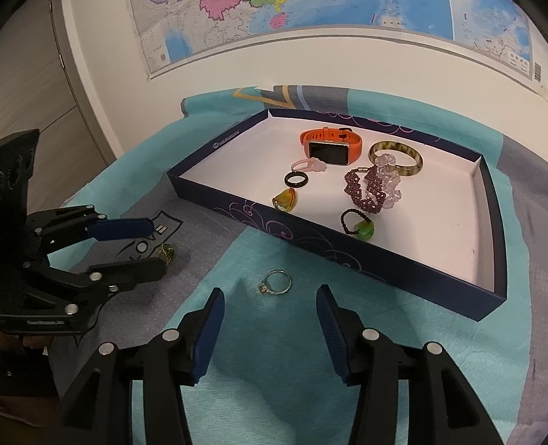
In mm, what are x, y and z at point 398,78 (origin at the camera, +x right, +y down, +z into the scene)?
(184, -217, 246)

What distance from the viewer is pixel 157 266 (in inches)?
5.22

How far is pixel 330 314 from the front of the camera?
9.1cm

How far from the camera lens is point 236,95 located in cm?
41.5

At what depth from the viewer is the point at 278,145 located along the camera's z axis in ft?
0.894

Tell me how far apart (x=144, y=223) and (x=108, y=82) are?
1.096 meters

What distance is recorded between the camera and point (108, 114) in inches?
36.46

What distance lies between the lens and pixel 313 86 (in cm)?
32.9

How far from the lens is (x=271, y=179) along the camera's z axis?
8.74 inches

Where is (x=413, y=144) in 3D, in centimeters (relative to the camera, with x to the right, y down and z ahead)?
(16.1, -9.3, 21.5)

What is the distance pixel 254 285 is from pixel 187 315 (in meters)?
0.062

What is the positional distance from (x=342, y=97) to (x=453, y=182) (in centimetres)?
21.3

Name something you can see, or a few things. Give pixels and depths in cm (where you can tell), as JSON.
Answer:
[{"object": "silver ring", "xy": [275, 282]}, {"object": "tray", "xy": [379, 268], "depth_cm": 12.1}]

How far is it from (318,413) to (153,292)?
143mm

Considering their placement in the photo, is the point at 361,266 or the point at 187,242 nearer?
the point at 361,266

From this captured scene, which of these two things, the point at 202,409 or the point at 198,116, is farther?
the point at 198,116

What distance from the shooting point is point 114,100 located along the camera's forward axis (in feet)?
2.552

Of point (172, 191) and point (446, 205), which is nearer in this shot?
point (446, 205)
